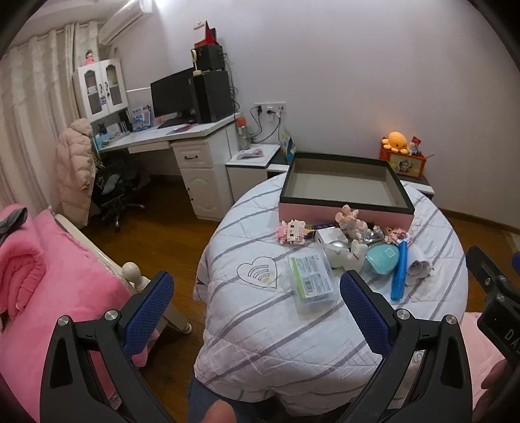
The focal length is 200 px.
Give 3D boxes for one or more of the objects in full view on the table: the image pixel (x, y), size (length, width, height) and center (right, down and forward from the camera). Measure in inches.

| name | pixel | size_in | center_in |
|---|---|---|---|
| blue cylindrical tube | [398, 285] | [3.8, 0.9, 1.1] | [8.9, 3.7, 10.0] |
| teal round container | [381, 259] | [2.6, 2.0, 1.0] | [7.9, 3.1, 11.0] |

